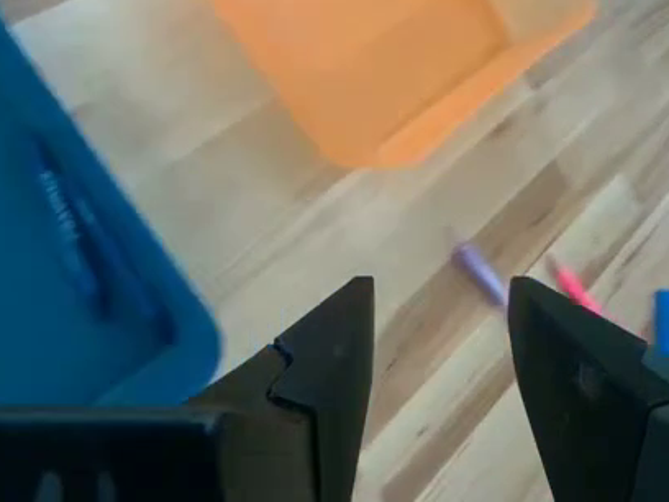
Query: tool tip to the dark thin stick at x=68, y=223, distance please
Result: The distance separating the dark thin stick at x=68, y=223 from the fingertips is 20.2 cm.
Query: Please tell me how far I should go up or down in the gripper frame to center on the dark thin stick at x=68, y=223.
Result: The up/down offset of the dark thin stick at x=68, y=223 from the tool axis, in the gripper frame, is 3.0 cm down.
